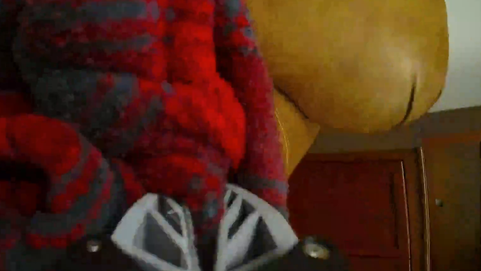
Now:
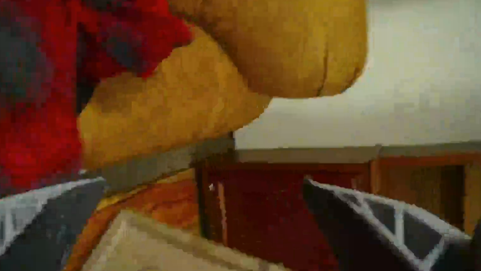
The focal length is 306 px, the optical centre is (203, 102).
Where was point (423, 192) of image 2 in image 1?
[464, 157]
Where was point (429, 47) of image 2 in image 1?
[463, 3]
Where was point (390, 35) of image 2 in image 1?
out of view
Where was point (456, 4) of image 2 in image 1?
out of view
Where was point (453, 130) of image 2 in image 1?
out of view
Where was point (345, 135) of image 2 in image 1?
hidden
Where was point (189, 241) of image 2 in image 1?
out of view
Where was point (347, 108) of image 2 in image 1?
hidden
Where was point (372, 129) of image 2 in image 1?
hidden
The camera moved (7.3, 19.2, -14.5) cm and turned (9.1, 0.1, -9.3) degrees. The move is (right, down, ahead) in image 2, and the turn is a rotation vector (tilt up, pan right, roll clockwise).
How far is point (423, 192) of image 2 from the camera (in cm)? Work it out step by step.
In image 1: (464, 157)
Lens distortion: too large to triangulate
Depth ≈ 124.2 cm
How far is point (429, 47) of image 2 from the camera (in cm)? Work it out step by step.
In image 1: (463, 3)
Lens distortion: too large to triangulate
Depth ≈ 124.8 cm
